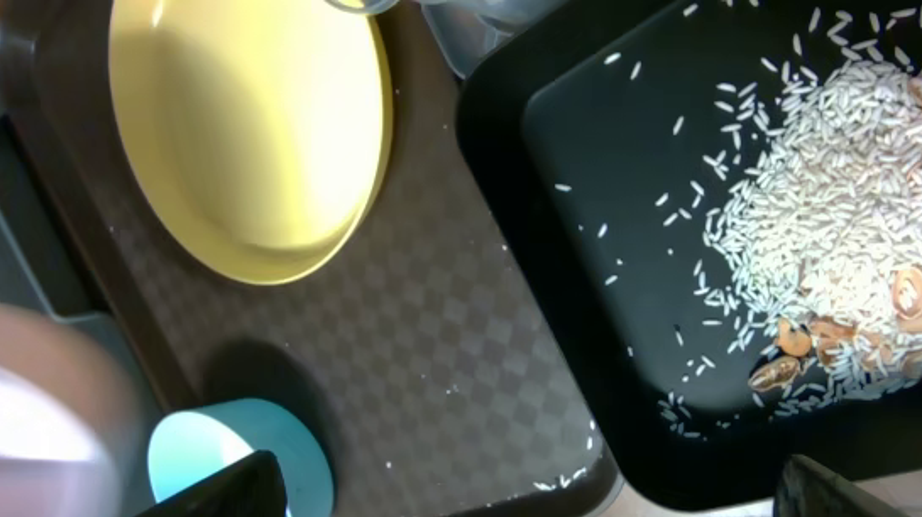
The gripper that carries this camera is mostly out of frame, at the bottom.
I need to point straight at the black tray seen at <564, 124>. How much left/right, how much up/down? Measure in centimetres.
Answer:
right 1.6, up 4.3
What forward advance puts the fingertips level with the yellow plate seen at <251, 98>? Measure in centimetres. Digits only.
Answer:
23.6
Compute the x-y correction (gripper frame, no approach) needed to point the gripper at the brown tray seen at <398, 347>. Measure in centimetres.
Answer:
left 6.8, down 7.4
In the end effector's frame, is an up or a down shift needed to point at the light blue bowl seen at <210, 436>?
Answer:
down
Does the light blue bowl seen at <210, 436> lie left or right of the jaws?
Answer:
left
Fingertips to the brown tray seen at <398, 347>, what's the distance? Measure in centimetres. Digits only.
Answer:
21.2
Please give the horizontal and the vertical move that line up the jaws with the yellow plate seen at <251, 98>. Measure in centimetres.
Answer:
left 14.6, up 4.9
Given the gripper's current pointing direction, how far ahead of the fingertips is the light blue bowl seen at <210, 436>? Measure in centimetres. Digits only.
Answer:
18.1
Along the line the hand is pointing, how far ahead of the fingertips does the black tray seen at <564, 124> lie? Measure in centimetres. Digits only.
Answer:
16.9
